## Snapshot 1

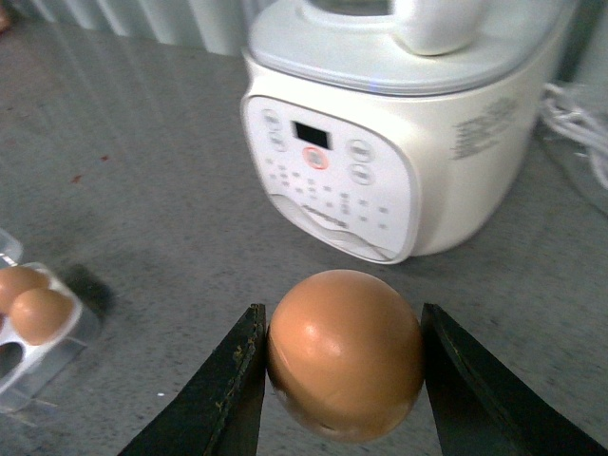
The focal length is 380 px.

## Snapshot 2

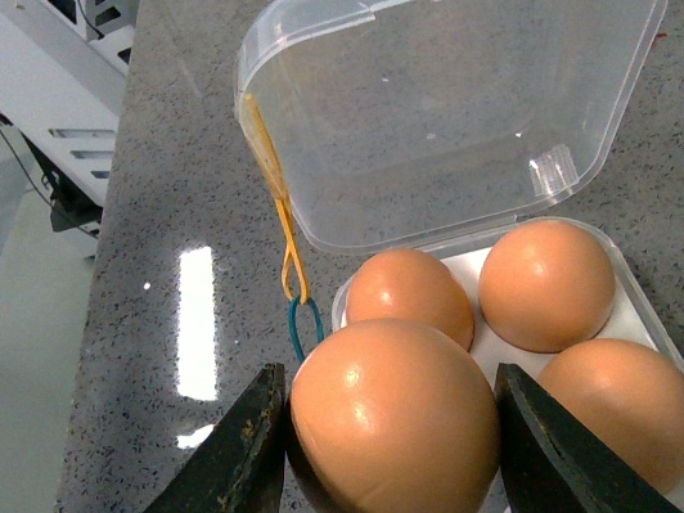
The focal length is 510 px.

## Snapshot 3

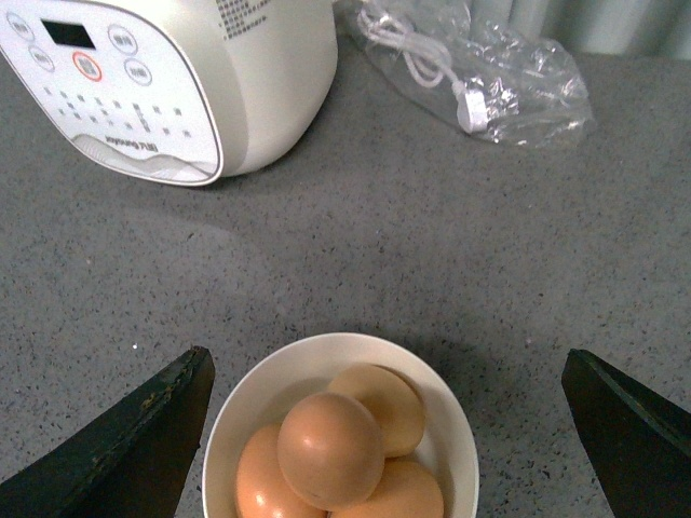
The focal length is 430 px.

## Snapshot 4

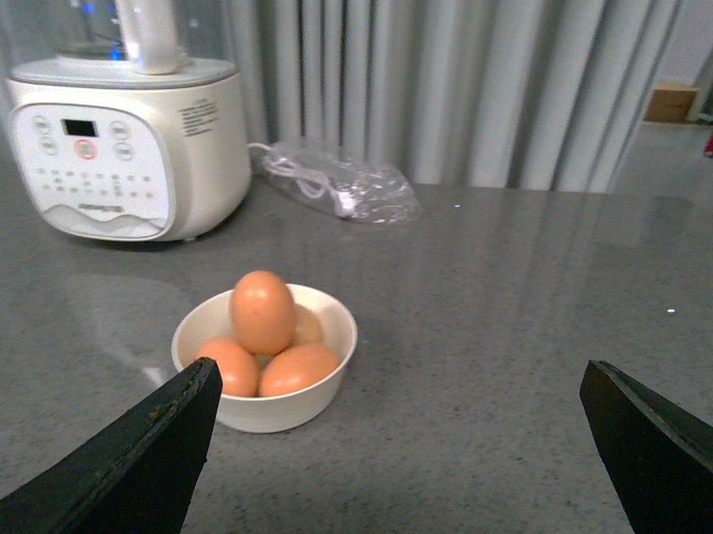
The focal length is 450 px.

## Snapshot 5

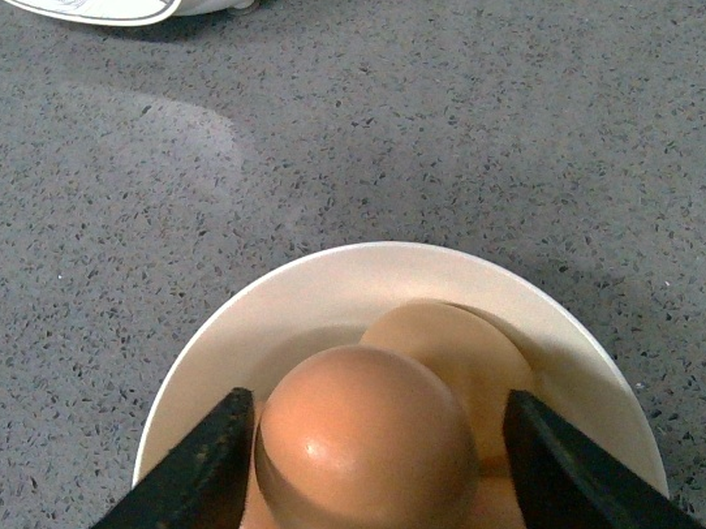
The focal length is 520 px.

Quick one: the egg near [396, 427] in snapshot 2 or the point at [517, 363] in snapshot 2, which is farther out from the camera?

point at [517, 363] in snapshot 2

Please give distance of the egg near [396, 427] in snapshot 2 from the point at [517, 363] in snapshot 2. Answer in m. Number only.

0.098

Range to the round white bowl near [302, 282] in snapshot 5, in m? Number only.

0.143

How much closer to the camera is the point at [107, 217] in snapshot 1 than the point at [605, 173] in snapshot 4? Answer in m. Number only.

0.264

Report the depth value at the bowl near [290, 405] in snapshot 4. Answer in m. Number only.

0.262

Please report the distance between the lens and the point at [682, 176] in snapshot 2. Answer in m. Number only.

0.230

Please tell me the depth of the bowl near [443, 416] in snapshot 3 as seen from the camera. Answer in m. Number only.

0.200

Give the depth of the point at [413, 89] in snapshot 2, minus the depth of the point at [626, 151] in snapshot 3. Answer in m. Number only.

-0.204

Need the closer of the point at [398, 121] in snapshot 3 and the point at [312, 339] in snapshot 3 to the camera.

point at [312, 339] in snapshot 3

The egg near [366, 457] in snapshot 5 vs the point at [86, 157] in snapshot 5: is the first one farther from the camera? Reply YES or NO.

NO

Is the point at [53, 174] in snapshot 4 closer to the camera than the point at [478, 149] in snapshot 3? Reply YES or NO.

NO

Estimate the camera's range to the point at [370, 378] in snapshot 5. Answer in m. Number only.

0.083

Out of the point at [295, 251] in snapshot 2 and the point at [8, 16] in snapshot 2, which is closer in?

point at [295, 251] in snapshot 2

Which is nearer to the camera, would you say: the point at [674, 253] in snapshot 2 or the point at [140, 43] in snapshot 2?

point at [674, 253] in snapshot 2

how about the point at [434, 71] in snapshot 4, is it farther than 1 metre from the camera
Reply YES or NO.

NO

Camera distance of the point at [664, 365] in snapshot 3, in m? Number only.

0.248

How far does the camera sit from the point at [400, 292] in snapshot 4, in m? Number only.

0.435

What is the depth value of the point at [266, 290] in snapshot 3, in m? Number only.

0.295

